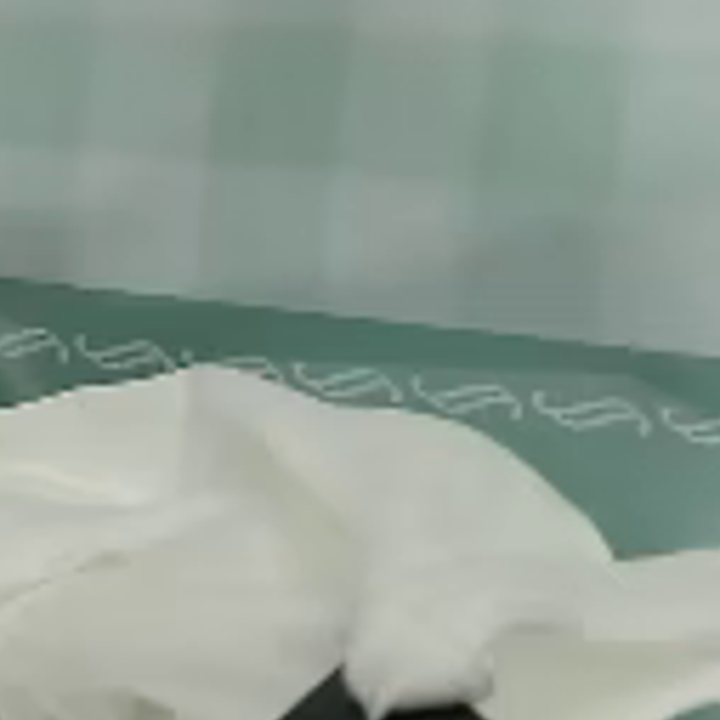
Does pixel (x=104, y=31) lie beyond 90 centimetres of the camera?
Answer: no
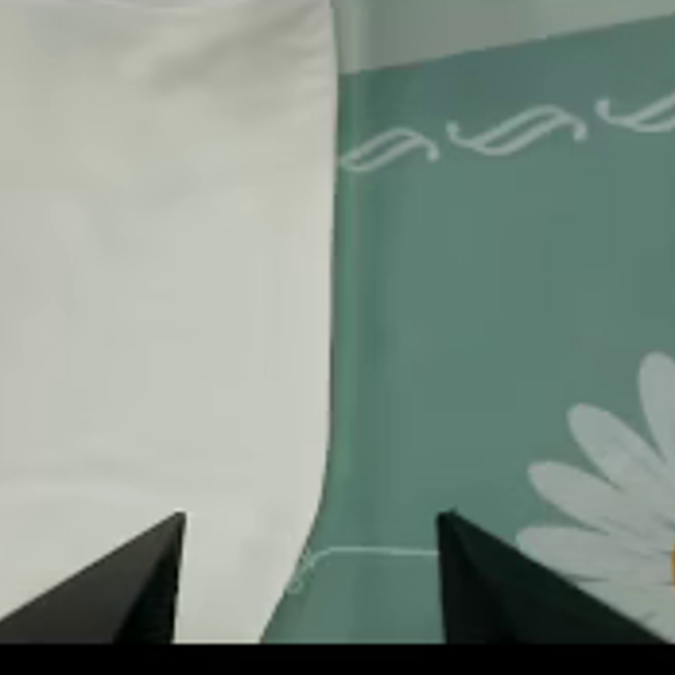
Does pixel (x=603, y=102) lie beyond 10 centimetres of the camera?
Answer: yes
